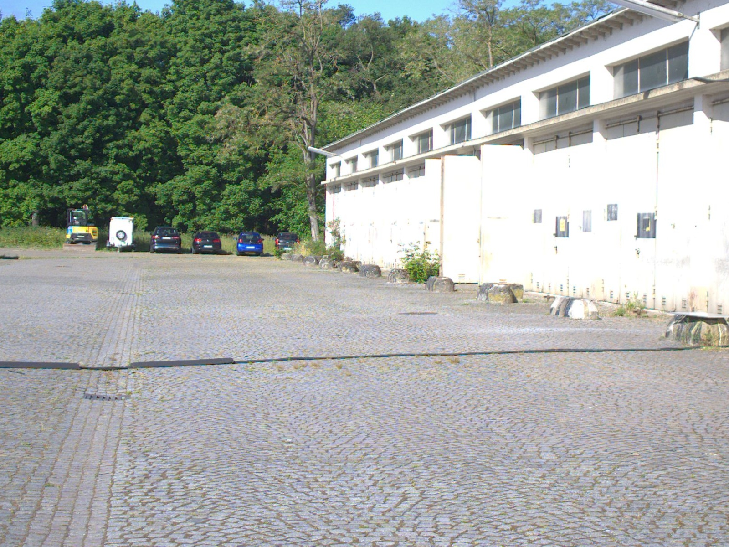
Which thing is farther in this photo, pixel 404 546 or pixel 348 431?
pixel 348 431

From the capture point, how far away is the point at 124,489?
9511 millimetres

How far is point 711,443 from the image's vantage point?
11287mm

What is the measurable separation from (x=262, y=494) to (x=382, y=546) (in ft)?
5.37

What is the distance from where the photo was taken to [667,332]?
76.6ft

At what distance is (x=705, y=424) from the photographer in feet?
40.5

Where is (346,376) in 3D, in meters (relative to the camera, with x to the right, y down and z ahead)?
(-0.20, 1.09, 16.65)

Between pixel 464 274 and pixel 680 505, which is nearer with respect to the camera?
pixel 680 505

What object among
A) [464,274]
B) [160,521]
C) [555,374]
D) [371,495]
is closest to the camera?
[160,521]

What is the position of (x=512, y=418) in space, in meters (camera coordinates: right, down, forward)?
(1.21, 1.18, 12.82)

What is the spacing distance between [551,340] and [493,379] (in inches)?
215

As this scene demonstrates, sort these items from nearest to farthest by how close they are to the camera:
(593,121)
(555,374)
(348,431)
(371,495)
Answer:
(371,495), (348,431), (555,374), (593,121)

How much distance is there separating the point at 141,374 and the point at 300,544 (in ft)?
31.7

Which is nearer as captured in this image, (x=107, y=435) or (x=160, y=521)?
(x=160, y=521)

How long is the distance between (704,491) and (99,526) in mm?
3531

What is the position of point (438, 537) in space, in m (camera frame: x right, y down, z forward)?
(0.37, 1.33, 7.94)

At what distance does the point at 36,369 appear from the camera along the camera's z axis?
17.2 metres

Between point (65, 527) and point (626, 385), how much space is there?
8194mm

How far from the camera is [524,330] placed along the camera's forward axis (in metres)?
23.4

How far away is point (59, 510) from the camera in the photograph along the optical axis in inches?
346

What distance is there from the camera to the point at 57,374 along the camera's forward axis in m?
16.6

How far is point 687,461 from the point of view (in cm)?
1041

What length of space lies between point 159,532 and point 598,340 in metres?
13.9
